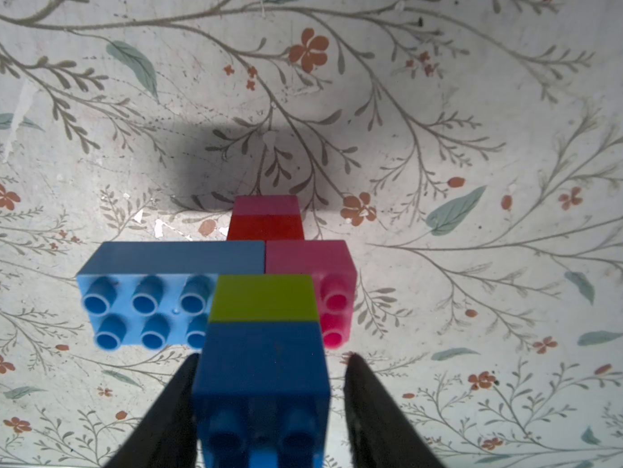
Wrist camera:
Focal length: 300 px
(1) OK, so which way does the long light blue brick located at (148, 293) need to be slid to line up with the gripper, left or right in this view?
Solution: right
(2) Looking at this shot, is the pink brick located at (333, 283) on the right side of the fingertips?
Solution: yes
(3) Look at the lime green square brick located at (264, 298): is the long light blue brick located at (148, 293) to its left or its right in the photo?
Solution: left
